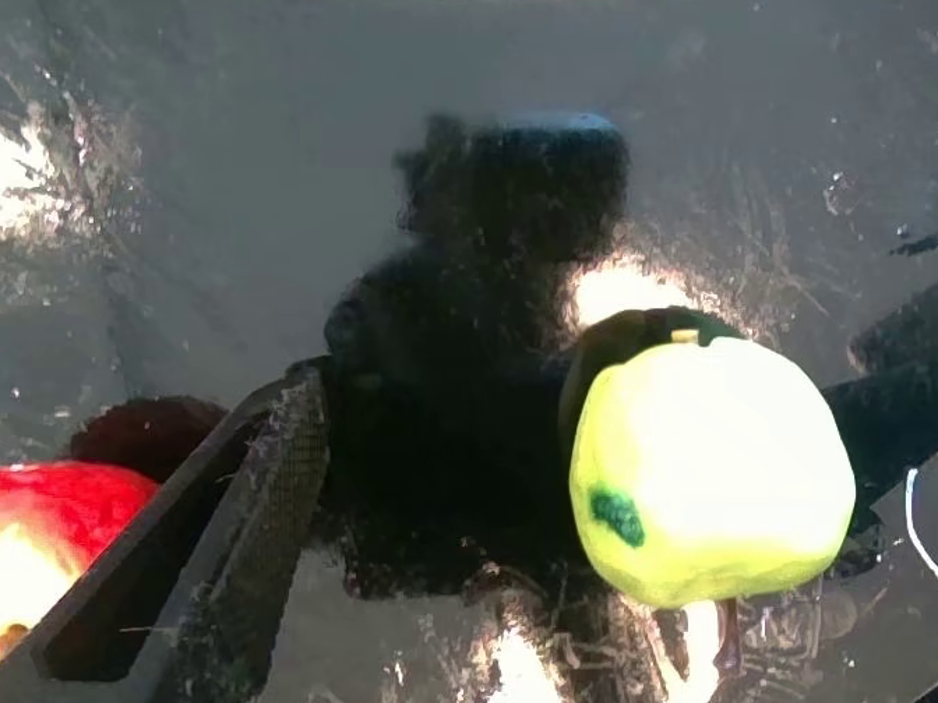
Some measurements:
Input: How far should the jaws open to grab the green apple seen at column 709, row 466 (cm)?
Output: 3.2cm
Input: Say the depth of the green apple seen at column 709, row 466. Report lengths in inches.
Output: 3.8in
